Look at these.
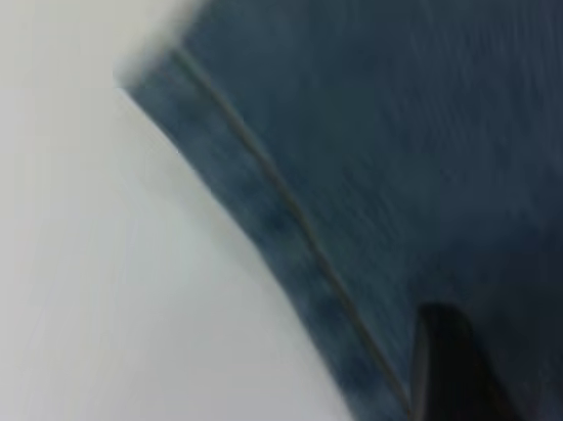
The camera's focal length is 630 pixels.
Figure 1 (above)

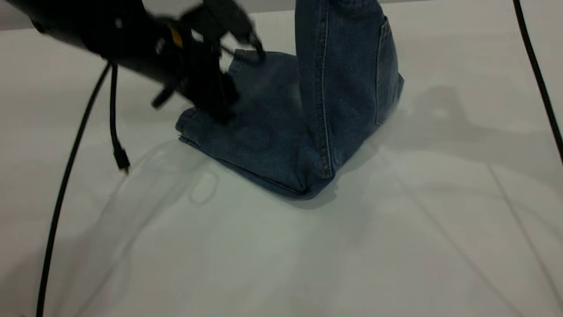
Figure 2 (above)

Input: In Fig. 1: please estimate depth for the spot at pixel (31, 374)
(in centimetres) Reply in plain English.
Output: The spot at pixel (31, 374) sits about 19.1 centimetres away.
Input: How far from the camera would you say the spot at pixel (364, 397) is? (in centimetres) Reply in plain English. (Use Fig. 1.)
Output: The camera is 15.9 centimetres from the spot at pixel (364, 397).
